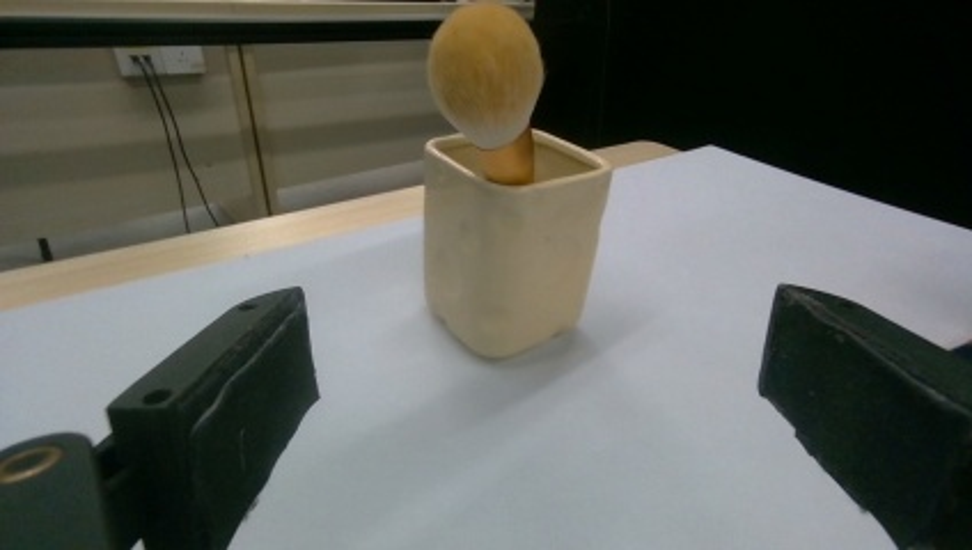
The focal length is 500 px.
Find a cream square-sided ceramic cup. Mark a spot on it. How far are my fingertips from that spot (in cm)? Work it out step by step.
Where the fingertips would meet: pixel (528, 308), depth ≈ 11.4 cm
Cream square-sided ceramic cup: pixel (512, 234), depth ≈ 23.5 cm
Forward = object depth - fingertip depth = 23.5 - 11.4 = 12.1 cm
Right of the fingertips ≈ 0.3 cm
Down from the fingertips ≈ -2.6 cm
Straight-line distance = sqrt(forward^2 + right^2 + down^2) = sqrt(12.1^2 + 0.3^2 + (-2.6)^2) = 12.4 cm
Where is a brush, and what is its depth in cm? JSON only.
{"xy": [484, 51], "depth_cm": 17.5}
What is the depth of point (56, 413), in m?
0.235
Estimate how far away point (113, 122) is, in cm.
110.6
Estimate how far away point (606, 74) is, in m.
1.431
